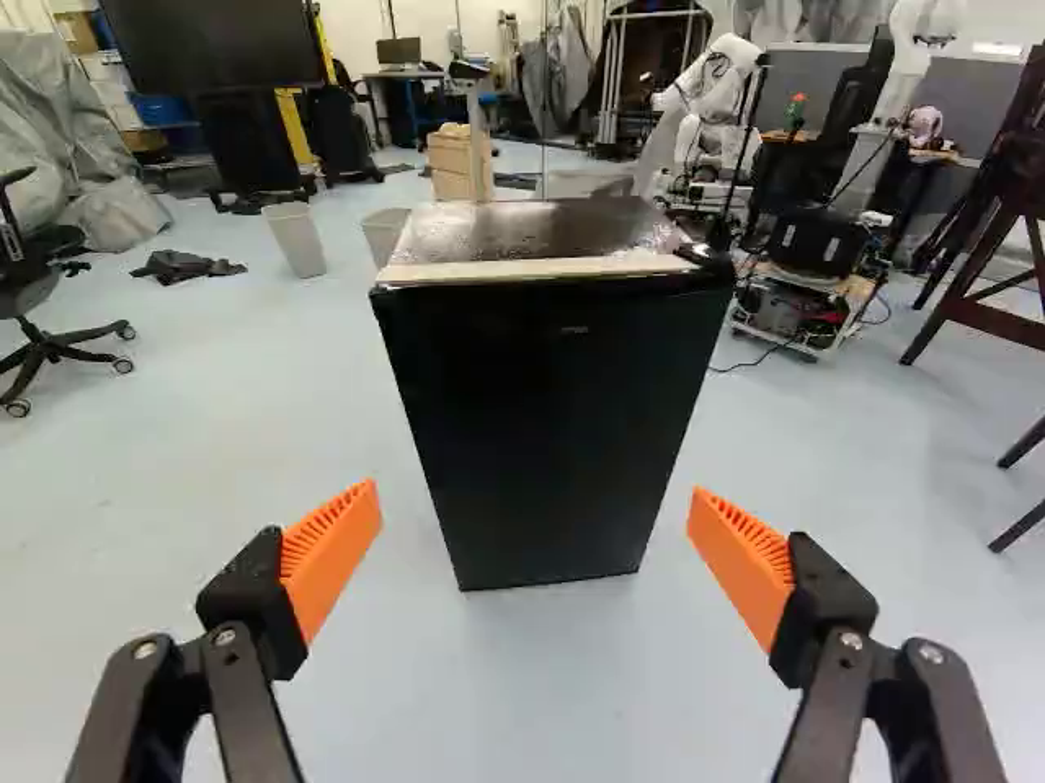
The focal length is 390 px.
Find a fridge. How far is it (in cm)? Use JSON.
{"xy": [547, 426], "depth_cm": 64.2}
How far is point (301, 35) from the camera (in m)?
2.909
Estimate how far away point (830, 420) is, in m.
1.503
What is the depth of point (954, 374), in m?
1.730
